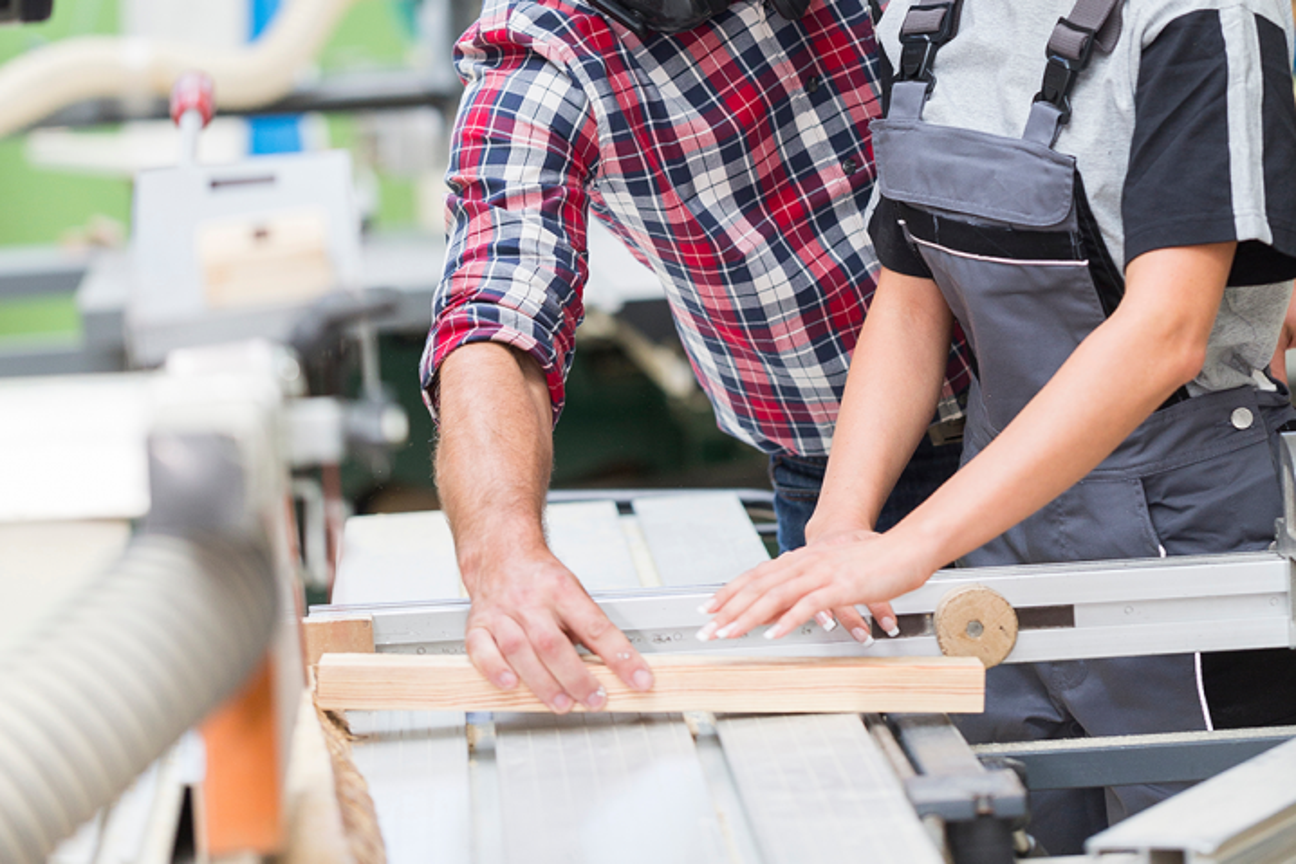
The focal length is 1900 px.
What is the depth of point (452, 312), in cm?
158.9
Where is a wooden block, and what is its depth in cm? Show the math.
Position in the image: (674, 688)
Opposite edges: (316, 682), (982, 688)
Span in pixels = √((982 - 316)² + (688 - 682)²) = 666 px
Real span ≈ 44.5 cm
Distance from the camera = focal length · real span / span in pixels = 1900 · 44.5 / 666 = 127.0 cm
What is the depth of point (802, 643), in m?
1.336
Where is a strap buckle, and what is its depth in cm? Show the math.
Position in the image: (1065, 65)
Opposite edges: (1058, 123), (1076, 24)
Span in pixels = √((1076 - 1058)² + (123 - 24)²) = 101 px
Real span ≈ 7.1 cm
Distance from the camera = focal length · real span / span in pixels = 1900 · 7.1 / 101 = 133.6 cm
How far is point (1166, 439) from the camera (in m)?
1.413
